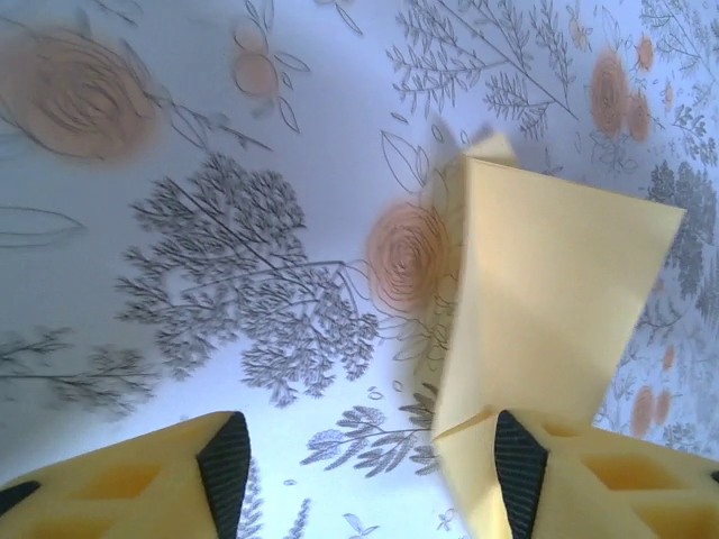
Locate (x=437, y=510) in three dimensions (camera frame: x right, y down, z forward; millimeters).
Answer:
(31, 100, 180)

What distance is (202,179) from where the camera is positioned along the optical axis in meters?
0.112

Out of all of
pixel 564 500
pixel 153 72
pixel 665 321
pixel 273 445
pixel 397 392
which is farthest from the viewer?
pixel 665 321

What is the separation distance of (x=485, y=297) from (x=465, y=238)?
0.088 feet

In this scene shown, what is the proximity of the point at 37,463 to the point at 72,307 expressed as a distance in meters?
0.035

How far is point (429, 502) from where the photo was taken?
176mm

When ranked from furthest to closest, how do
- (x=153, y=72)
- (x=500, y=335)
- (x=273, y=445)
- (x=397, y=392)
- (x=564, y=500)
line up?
(x=500, y=335) → (x=397, y=392) → (x=273, y=445) → (x=153, y=72) → (x=564, y=500)

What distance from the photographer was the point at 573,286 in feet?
0.611

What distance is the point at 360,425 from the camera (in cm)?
15.1

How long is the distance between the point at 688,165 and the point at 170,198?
370 millimetres

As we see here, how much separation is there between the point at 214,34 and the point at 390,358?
4.47 inches

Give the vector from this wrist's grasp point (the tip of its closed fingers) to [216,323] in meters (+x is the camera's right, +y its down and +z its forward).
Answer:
(-0.041, -0.020, 0.024)

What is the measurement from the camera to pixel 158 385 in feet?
0.360

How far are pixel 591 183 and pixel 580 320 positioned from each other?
9.1 centimetres

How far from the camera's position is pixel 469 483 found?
188 mm

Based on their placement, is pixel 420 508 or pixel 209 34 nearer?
pixel 209 34

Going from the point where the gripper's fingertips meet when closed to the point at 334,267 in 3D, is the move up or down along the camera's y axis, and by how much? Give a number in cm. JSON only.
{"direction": "up", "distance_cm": 3.5}

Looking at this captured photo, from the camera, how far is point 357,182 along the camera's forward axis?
142 millimetres

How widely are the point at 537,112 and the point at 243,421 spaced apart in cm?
18.4

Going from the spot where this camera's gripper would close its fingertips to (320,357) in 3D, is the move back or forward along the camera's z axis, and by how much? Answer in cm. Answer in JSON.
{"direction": "forward", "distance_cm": 4.5}

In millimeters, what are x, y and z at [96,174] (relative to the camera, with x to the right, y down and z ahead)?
(-60, -22, 98)

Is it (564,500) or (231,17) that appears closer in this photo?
(564,500)

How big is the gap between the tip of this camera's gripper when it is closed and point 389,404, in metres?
0.067

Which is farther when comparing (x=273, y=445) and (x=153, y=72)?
(x=273, y=445)

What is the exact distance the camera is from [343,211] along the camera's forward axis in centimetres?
13.9

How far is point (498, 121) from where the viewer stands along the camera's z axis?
0.602ft

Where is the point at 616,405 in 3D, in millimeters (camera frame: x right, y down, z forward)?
(164, 88, 281)
